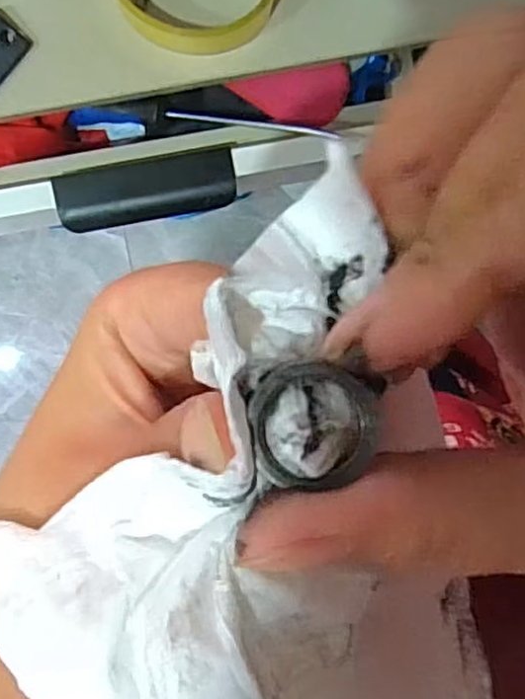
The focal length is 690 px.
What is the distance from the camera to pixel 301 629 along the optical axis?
4.15 inches

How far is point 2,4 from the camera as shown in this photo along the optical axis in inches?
16.14

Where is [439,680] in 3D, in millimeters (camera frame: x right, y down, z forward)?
(35, 65, 138)

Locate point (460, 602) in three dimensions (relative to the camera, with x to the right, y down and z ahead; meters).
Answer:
(0.043, 0.054, 0.151)

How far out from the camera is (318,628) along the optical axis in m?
0.107

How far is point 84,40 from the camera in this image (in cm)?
42.5

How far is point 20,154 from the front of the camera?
0.468 meters

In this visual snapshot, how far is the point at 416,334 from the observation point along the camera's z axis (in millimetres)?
90

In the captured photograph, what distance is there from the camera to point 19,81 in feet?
1.370

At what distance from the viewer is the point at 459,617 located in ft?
0.493

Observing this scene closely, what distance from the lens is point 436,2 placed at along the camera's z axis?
0.429 m
